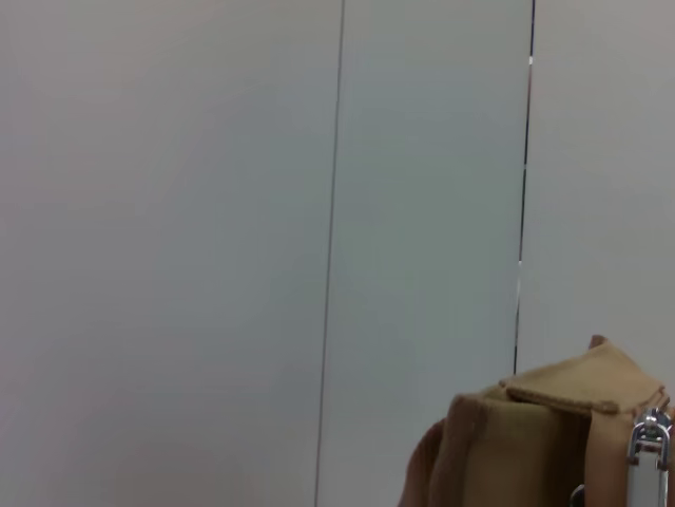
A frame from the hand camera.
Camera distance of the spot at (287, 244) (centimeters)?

52.4 centimeters

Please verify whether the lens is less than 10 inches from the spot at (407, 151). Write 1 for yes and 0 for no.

0

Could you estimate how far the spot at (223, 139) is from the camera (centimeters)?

47.3 centimeters

